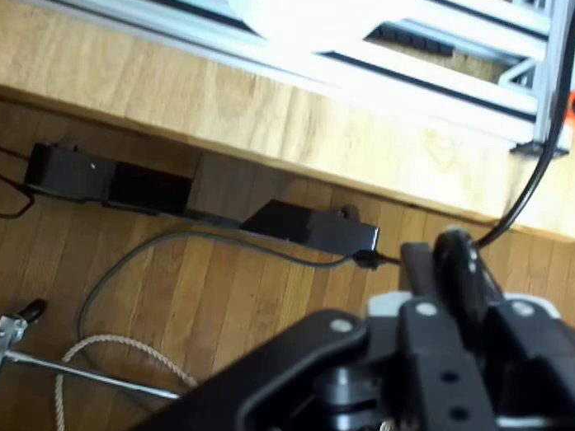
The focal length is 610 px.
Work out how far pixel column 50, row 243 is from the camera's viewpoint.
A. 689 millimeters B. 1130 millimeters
B.
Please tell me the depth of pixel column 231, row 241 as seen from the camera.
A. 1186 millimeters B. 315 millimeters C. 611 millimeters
A.
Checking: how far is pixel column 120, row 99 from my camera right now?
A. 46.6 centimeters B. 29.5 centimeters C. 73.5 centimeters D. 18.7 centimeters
A.
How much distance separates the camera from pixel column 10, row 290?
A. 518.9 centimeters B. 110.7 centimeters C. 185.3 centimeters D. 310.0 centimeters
B.
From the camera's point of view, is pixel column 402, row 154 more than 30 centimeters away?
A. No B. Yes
B.
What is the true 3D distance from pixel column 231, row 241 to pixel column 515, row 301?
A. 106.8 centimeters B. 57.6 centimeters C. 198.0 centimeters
A.
